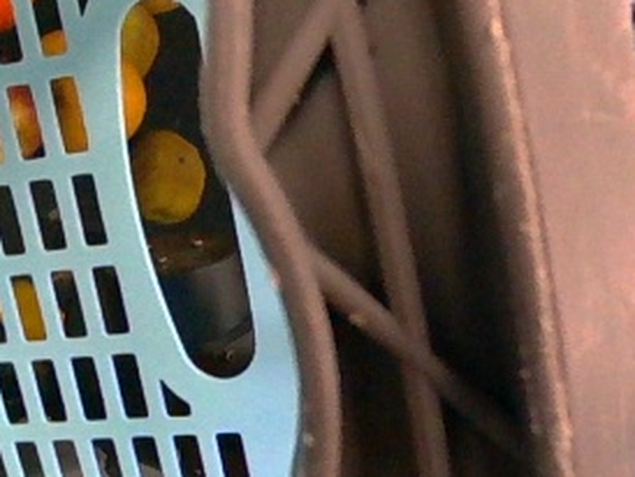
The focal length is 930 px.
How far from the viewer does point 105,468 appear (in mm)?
292

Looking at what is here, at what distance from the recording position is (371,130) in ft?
0.219

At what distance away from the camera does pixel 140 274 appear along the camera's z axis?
0.268 metres

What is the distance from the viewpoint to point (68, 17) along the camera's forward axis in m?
0.263

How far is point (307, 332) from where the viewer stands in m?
0.067

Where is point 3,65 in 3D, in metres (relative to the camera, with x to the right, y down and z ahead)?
(-0.086, -0.047, 0.272)

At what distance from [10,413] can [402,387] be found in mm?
270

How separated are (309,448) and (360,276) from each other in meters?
0.013

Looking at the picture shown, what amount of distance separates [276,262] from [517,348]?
0.060ft

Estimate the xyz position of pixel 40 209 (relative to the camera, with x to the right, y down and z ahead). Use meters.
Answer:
(-0.081, -0.008, 0.284)

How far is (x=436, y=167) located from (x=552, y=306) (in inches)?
0.51

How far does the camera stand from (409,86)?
6.7 cm

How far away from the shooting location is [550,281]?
0.205ft

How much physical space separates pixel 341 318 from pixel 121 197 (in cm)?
20.6

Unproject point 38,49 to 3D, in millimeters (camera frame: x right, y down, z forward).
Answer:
(-76, -51, 268)

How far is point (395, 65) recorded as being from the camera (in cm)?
6.7

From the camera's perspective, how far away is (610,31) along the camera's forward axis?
7.2 cm
